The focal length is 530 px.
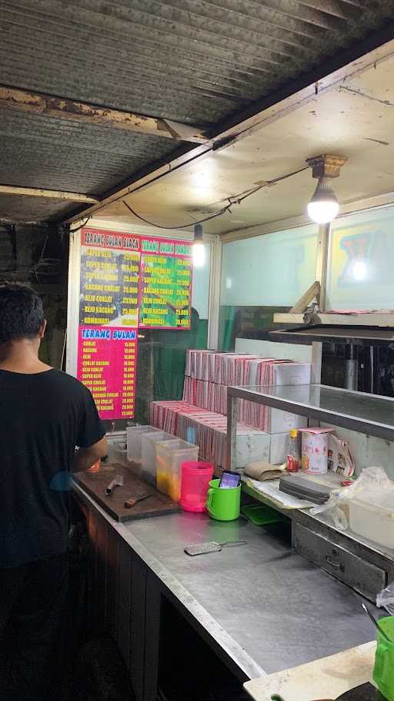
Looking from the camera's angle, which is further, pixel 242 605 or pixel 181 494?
pixel 181 494

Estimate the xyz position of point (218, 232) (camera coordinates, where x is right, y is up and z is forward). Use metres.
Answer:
(0.15, 0.82, 3.64)

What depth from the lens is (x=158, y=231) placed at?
3.53m

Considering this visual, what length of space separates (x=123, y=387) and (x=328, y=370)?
1.47 meters

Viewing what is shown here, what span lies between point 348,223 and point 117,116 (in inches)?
55.2

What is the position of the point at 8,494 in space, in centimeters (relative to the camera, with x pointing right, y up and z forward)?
(-69, -53, 192)

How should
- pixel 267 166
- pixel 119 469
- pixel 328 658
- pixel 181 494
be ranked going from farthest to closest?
1. pixel 119 469
2. pixel 181 494
3. pixel 267 166
4. pixel 328 658

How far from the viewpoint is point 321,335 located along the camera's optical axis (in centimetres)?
187

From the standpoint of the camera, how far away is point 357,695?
1.16 metres

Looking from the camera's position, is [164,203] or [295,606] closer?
[295,606]

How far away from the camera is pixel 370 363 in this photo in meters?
2.36

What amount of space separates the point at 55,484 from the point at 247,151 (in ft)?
4.64

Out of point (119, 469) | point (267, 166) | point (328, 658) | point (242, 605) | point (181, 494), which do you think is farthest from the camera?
point (119, 469)

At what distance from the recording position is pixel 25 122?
1787mm

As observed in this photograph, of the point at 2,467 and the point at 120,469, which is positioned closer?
the point at 2,467

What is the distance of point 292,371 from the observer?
2.70 m

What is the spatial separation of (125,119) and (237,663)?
1.59 m

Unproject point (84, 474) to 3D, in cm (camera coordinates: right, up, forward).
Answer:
(-61, -68, 286)

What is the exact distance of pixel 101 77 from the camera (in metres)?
1.44

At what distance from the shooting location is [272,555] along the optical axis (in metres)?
2.02

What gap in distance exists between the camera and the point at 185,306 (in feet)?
12.0

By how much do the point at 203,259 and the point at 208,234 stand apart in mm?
180

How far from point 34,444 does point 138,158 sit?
121 cm
